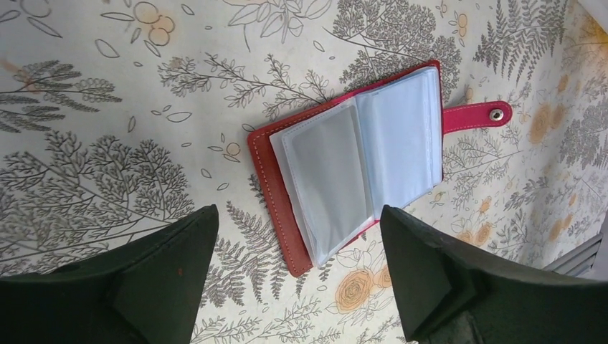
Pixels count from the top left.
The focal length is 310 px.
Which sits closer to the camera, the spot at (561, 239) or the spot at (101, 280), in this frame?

The spot at (101, 280)

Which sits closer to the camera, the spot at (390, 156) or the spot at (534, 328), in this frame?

The spot at (534, 328)

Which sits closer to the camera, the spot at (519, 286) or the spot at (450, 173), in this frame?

The spot at (519, 286)

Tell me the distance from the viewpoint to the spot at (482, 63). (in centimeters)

26 centimeters

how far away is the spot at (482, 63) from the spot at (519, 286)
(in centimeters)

26 centimeters

